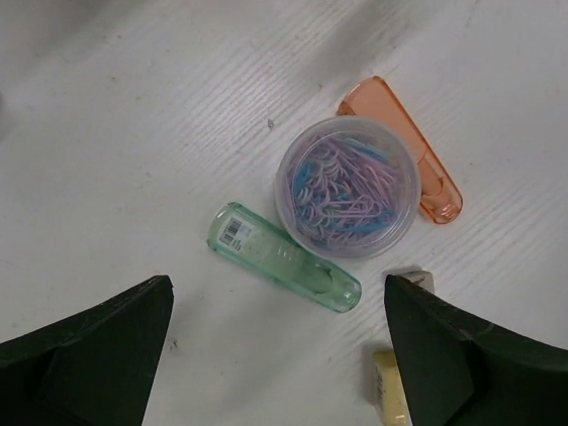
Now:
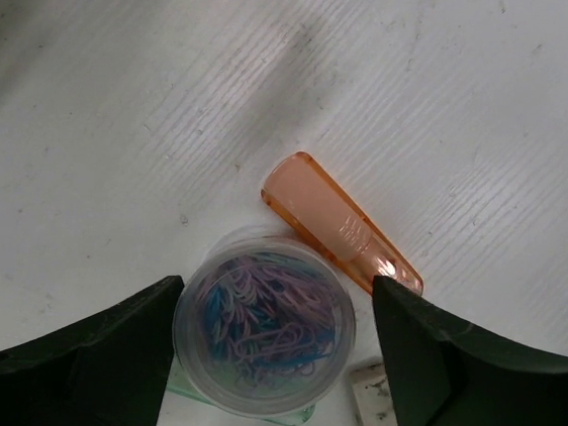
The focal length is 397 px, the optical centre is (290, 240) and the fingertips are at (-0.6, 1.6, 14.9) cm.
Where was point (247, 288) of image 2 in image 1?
[332, 162]
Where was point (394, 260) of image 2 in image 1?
[442, 178]
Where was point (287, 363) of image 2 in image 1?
[356, 229]
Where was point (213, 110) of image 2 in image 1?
[307, 37]
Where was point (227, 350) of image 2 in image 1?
[310, 211]
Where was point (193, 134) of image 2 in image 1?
[288, 55]
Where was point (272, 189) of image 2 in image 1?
[350, 102]
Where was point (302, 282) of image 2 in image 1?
[377, 164]
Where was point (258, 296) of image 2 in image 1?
[339, 172]
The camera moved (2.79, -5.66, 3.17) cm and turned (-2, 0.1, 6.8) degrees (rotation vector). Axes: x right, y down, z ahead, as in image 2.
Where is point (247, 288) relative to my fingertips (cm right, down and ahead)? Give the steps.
In image 1: (332, 162)
Lens distortion: small
With the camera's turn undone = (332, 162) rotated by (2, -0.1, -6.8) degrees = (321, 143)
Disparity in y = 143 - 288 = -145 px
Pixels from centre = 143 - 240 = -97 px
Depth = (focal length · move down - pixels from centre · move ahead) / disparity = (397 · (-5.66) - (-97) · 3.17) / (-145) = (-2247.02 - (-307.49)) / (-145) = -1939.53 / (-145) = 13.4 cm
Right of the camera = (x - centre x) · depth / focal length = (247 - 290) · 13.4 / 397 = -1.5 cm
Down from the camera = (y - centre y) · depth / focal length = (288 - 240) · 13.4 / 397 = 1.6 cm
From the fingertips = (right, down, depth) - fingertips = (-1.5, 1.6, 13.4) - (-0.6, 1.6, 14.9) = (-0.9, 0.0, -1.5) cm
Between the fingers? maybe
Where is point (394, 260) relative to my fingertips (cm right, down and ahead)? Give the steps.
In image 1: (442, 178)
Lens distortion: small
With the camera's turn undone = (442, 178) rotated by (2, -0.1, -6.8) degrees = (433, 146)
Disparity in y = 146 - 260 = -114 px
Pixels from centre = 146 - 240 = -94 px
Depth = (focal length · move down - pixels from centre · move ahead) / disparity = (397 · (-5.66) - (-94) · 3.17) / (-114) = (-2247.02 - (-297.98)) / (-114) = -1949.04 / (-114) = 17.1 cm
Right of the camera = (x - centre x) · depth / focal length = (394 - 290) · 17.1 / 397 = 4.5 cm
Down from the camera = (y - centre y) · depth / focal length = (260 - 240) · 17.1 / 397 = 0.9 cm
From the fingertips = (right, down, depth) - fingertips = (4.5, 0.9, 17.1) - (-0.6, 1.6, 14.9) = (5.1, -0.7, 2.2) cm
Between the fingers? no
